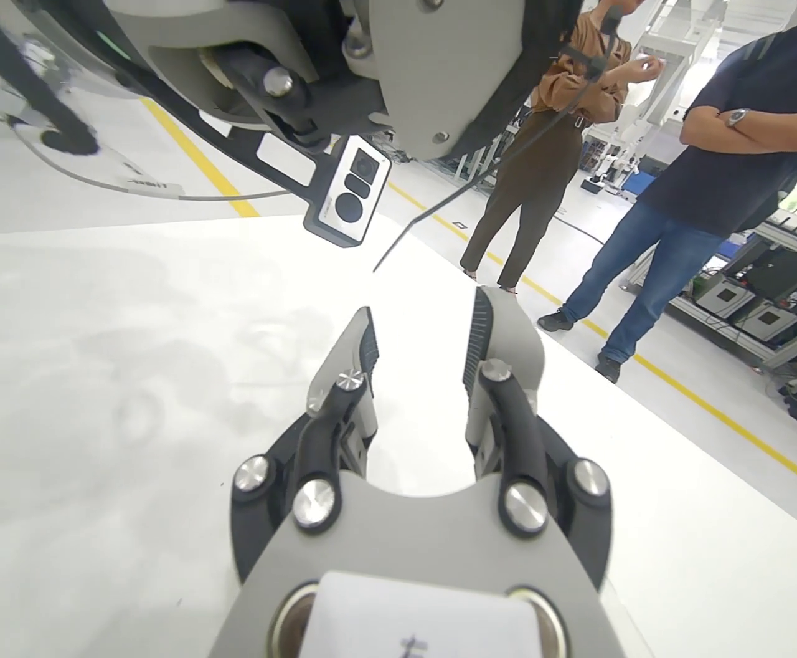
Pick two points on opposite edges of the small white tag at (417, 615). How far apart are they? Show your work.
Physical size ≈ 3.5 cm
Endpoints: (311, 615), (535, 615)
Size in the image = 535 - 311 = 224 px
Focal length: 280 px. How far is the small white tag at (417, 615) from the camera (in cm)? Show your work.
Distance = focal length × physical size / size in the image = 280 × 3.5 / 224 = 4.4 cm
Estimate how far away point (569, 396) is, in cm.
34.3
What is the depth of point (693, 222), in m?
1.159
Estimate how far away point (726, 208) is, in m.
1.093
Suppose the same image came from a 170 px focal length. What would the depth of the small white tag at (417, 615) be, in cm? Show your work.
Distance = focal length × physical size / size in the image = 170 × 3.5 / 224 = 2.7 cm
